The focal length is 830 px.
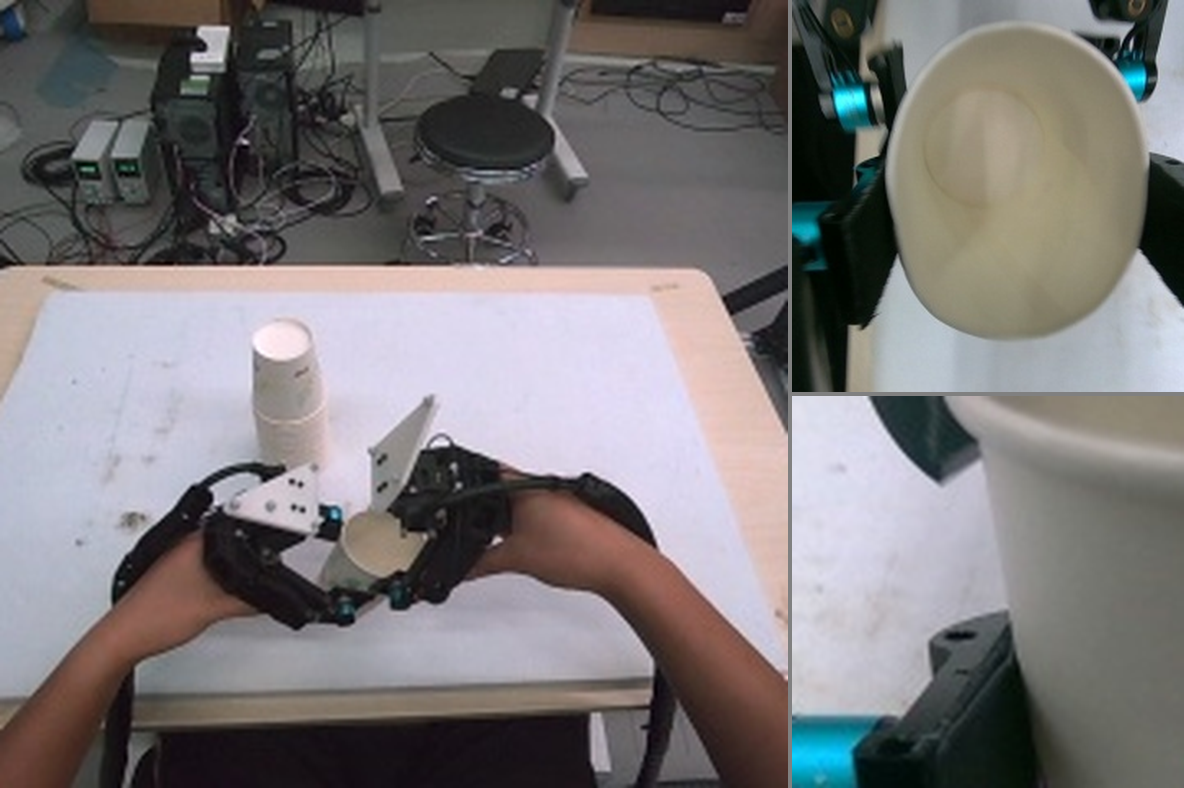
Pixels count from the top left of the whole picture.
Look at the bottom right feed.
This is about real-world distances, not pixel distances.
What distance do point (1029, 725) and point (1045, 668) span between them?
0.02 meters

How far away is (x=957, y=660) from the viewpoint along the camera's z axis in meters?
0.09

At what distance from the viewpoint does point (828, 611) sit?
236mm

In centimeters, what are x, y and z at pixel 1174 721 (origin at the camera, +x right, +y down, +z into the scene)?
(1.5, 1.1, 6.7)

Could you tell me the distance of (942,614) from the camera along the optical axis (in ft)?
0.75

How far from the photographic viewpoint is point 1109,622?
0.07 m

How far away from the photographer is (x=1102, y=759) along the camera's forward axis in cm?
7.6

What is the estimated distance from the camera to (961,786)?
7.8 centimetres

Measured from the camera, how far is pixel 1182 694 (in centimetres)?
6.5

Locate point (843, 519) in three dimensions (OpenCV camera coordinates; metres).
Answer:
(-0.040, -0.020, 0.256)

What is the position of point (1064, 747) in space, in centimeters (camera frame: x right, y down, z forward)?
(0.7, 1.5, 8.1)

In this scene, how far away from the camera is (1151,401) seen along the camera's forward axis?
10.2 cm

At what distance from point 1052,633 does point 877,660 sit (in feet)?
0.51

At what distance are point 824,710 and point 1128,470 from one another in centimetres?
17.2

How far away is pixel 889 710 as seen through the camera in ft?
0.70
